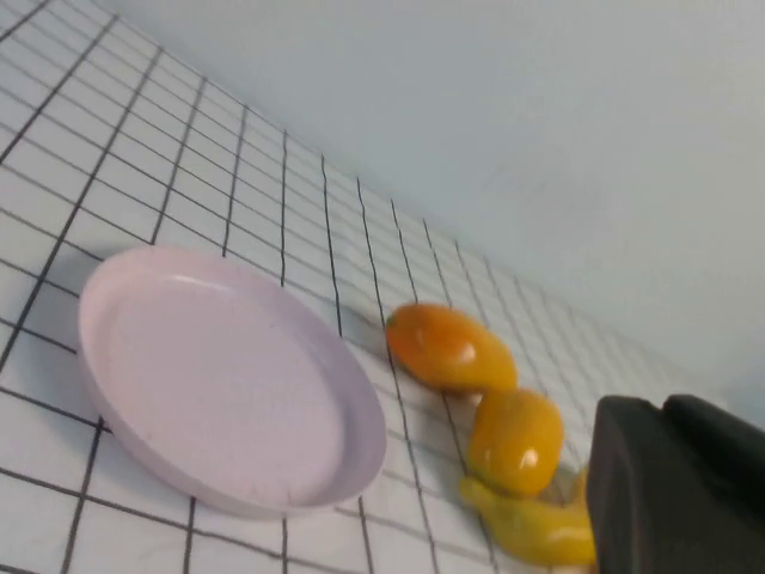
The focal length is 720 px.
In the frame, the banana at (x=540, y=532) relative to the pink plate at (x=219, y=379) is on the right.
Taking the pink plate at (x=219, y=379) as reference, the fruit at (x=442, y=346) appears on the right side in the photo.
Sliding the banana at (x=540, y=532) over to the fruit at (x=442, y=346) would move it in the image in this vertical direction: up.
